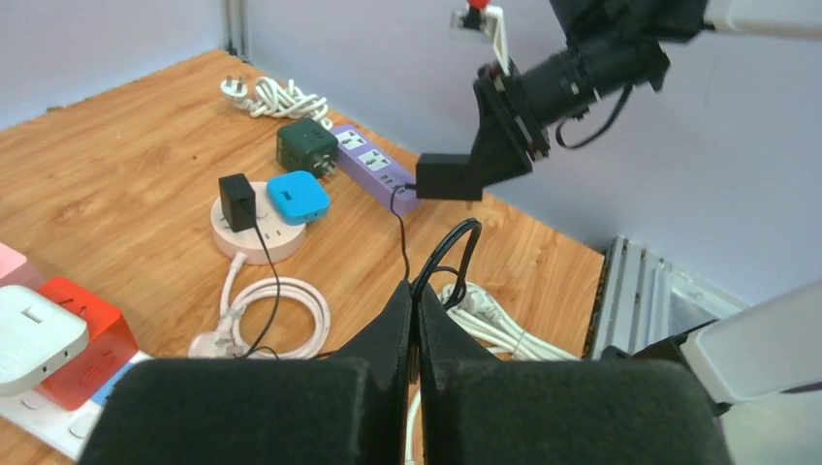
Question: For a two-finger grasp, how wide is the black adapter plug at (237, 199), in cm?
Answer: Probably around 3.4 cm.

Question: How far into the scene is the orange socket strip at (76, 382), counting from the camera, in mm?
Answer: Roughly 284 mm from the viewpoint.

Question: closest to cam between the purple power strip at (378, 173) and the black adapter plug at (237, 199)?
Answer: I'd say the black adapter plug.

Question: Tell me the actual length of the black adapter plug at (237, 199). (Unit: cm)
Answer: I make the black adapter plug at (237, 199) about 5.8 cm.

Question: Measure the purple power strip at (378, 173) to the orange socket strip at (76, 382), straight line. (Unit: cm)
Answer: Estimated: 37.1 cm.

